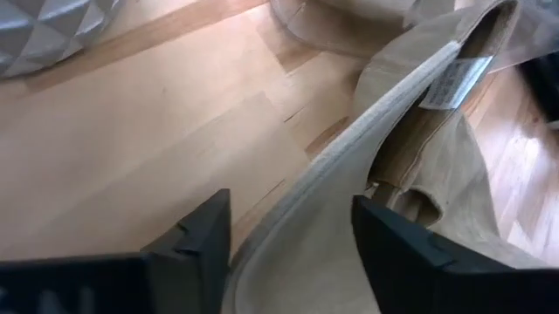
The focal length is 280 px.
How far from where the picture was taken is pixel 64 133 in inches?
4.52

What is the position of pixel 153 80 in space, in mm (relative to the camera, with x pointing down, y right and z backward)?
(-38, -62, -135)

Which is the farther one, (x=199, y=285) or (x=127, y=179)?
(x=127, y=179)

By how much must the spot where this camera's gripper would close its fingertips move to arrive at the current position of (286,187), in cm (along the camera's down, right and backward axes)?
(-0.4, -0.7, -4.7)

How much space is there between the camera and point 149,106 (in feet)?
0.432

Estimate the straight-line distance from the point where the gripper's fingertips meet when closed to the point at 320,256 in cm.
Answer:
5.1

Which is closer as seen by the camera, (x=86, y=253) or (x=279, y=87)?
(x=86, y=253)

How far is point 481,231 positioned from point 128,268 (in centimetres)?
26.4

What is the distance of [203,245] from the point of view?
2.53 inches

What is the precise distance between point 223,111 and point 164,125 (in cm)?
3.0

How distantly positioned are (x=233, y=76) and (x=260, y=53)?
2.6cm

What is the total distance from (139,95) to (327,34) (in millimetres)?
127

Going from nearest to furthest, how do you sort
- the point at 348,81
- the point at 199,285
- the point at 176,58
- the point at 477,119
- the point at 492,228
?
1. the point at 199,285
2. the point at 176,58
3. the point at 348,81
4. the point at 492,228
5. the point at 477,119

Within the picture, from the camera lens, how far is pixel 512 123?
1.021ft

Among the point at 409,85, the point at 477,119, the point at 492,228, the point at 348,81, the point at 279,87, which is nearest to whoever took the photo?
the point at 409,85

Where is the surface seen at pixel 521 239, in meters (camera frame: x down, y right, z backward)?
(0.076, 0.229, -0.266)

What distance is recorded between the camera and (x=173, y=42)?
144 millimetres

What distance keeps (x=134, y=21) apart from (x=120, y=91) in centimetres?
3.8

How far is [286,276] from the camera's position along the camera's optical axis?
0.140m

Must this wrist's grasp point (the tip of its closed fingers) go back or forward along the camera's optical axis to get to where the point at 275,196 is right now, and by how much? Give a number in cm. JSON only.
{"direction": "forward", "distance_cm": 4.1}

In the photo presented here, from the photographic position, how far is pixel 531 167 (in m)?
0.310

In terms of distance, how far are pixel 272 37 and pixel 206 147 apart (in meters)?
0.084

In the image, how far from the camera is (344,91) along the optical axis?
0.643ft

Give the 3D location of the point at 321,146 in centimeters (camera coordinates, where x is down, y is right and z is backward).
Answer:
(-0.8, 2.5, -17.5)

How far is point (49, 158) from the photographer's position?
0.111m

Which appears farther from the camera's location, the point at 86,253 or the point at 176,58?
the point at 176,58

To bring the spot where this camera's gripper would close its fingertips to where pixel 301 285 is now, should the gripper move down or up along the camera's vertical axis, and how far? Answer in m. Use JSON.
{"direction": "down", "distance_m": 0.046}
